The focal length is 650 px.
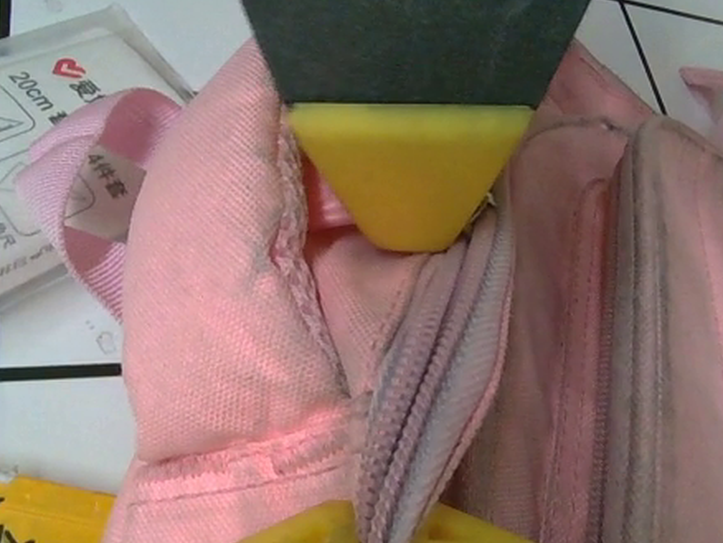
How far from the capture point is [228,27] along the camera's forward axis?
0.253m

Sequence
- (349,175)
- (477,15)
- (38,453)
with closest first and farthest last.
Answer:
(477,15) < (349,175) < (38,453)

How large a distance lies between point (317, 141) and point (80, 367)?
130 millimetres

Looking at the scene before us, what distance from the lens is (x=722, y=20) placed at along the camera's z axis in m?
0.400

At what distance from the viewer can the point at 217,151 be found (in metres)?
0.098

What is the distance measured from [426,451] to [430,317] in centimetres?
2.1

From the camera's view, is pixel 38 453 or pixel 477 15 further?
pixel 38 453

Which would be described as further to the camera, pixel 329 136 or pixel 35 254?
pixel 35 254

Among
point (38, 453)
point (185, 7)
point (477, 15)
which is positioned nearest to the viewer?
point (477, 15)

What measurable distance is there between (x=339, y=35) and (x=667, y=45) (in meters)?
0.360

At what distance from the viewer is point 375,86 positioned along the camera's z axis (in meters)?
0.074

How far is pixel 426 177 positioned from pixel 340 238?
2.5cm

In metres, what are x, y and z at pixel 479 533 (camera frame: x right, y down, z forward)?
(0.014, 0.032, 0.077)

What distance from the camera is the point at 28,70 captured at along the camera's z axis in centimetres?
20.7

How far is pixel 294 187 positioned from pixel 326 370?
2.8cm

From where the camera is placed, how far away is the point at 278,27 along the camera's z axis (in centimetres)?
6.5

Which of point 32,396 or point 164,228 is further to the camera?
point 32,396

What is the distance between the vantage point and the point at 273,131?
3.84 inches

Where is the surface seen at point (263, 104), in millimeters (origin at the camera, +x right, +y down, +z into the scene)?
(-15, -25, 98)

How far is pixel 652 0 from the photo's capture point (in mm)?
379

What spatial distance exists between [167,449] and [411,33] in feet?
0.236

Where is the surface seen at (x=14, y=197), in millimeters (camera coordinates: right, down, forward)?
(-97, -21, 182)

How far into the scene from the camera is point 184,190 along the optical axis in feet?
0.329
